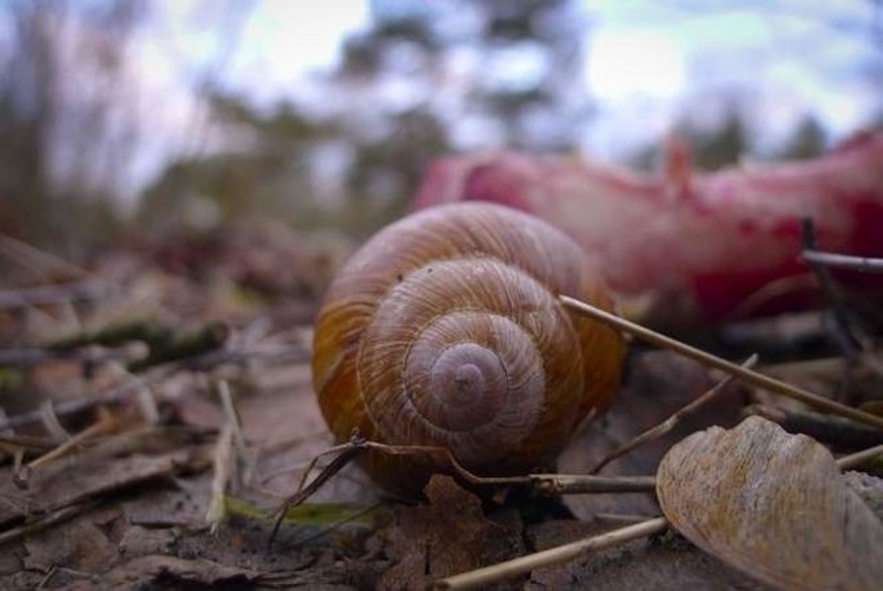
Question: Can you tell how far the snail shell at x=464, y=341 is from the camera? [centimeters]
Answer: About 13.1 centimeters

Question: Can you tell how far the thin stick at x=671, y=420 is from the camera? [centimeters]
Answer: About 14.0 centimeters

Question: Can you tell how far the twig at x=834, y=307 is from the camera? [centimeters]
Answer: About 16.1 centimeters

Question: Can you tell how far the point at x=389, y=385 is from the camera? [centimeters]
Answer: About 13.3 centimeters

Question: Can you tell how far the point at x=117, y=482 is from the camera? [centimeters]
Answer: About 14.7 centimeters

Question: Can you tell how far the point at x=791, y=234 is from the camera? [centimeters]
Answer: About 19.8 centimeters

